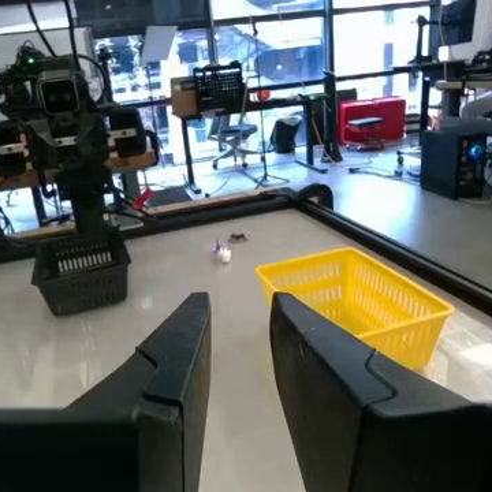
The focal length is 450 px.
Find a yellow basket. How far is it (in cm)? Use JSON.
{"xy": [342, 274], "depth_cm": 46.5}
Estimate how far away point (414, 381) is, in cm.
6.6
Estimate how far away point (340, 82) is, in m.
3.45
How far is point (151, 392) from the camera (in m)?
0.06
